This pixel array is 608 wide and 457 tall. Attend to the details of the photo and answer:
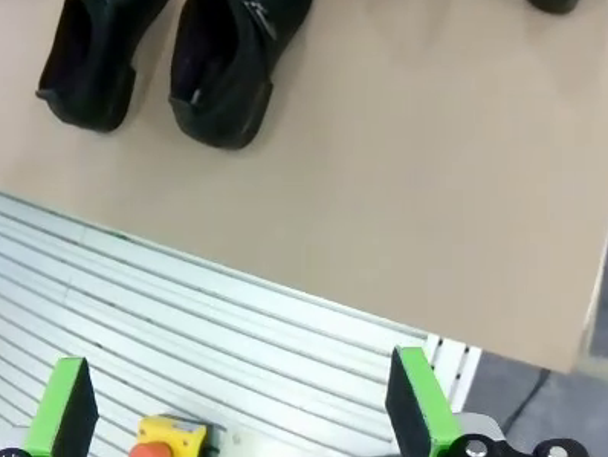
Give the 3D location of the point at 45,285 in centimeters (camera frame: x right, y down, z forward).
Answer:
(-36.9, 8.4, 73.7)

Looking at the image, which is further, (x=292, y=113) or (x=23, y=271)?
(x=23, y=271)

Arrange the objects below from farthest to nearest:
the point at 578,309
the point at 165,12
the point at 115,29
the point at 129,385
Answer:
1. the point at 129,385
2. the point at 165,12
3. the point at 115,29
4. the point at 578,309

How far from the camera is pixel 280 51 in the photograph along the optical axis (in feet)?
1.612

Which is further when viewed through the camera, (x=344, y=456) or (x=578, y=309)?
(x=344, y=456)

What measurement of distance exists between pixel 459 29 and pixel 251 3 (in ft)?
0.619

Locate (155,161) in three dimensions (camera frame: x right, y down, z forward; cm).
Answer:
(-15.0, -6.8, 54.6)

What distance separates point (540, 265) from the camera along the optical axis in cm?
43.5

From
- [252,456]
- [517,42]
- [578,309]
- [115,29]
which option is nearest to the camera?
[578,309]

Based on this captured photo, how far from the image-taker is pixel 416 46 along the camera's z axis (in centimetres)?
48.3

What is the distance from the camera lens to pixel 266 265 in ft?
1.647

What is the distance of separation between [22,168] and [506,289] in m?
0.541

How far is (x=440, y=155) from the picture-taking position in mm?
468

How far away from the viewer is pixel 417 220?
46.8 centimetres

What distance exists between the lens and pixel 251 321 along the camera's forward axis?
2.107ft

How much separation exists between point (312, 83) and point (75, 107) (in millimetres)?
230

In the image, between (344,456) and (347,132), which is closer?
(347,132)

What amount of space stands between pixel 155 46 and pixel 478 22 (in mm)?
335

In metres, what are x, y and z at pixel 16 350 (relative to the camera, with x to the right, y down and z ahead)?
(-0.426, 0.189, 0.743)

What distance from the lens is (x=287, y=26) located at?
49.0 cm

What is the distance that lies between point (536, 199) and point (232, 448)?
1.433 ft

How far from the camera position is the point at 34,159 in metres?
0.596

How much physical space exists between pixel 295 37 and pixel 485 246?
0.863 ft
